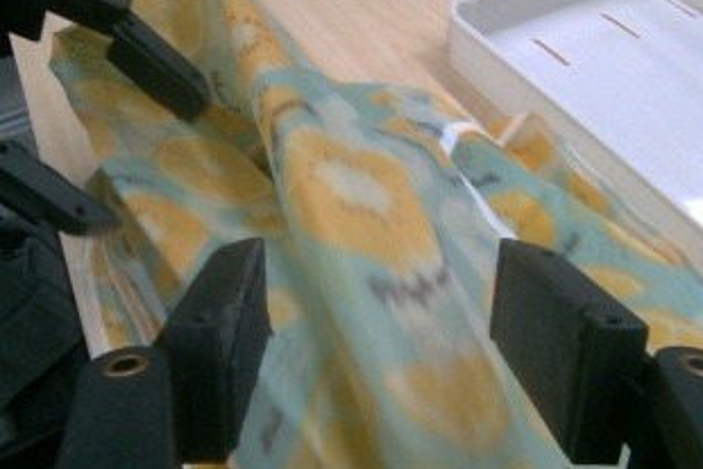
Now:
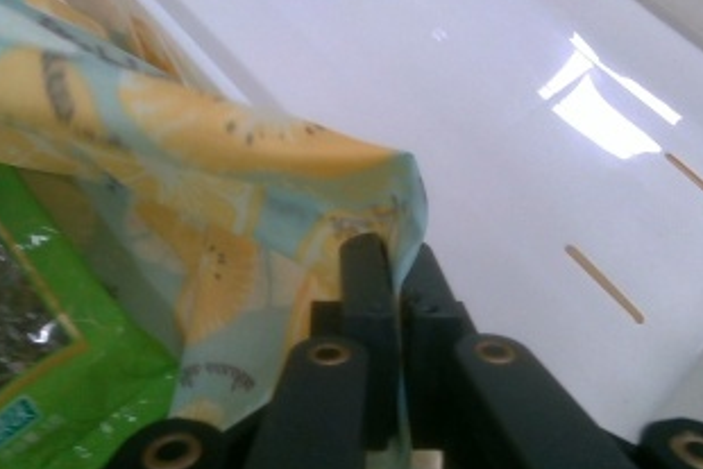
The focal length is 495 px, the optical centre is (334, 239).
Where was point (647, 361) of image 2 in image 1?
out of view
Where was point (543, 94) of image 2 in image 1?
out of view
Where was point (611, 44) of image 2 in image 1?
out of view
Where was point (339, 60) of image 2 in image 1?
[652, 148]
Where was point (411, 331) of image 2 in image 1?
on the gripper
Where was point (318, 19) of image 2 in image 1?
[633, 120]
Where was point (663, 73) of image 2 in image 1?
out of view
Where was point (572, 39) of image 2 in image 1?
out of view
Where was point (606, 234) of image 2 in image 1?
out of view
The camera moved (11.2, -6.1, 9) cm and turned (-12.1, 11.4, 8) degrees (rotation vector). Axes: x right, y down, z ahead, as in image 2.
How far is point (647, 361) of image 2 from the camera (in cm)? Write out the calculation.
Match in image 1: out of view, so can't triangulate
Depth ≈ 16.9 cm
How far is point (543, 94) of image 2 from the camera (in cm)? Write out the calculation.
Match in image 1: out of view, so can't triangulate
Depth ≈ 20.7 cm
